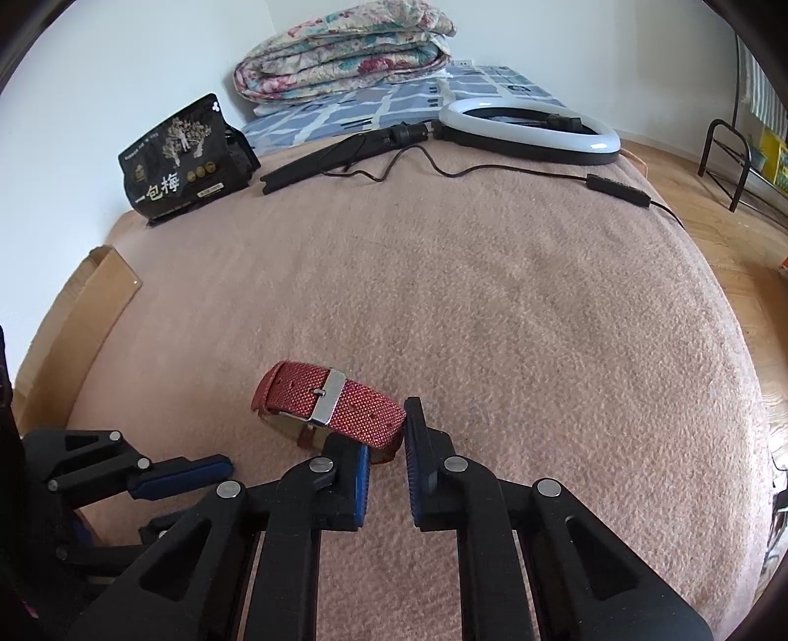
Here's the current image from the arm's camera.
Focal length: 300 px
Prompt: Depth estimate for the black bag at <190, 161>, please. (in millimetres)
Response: about 311 mm

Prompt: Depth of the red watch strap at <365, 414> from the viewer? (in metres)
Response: about 0.093 m

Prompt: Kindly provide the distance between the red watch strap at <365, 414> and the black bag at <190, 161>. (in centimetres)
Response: about 43.4 cm

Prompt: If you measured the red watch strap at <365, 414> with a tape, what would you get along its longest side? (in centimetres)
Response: about 5.1 cm

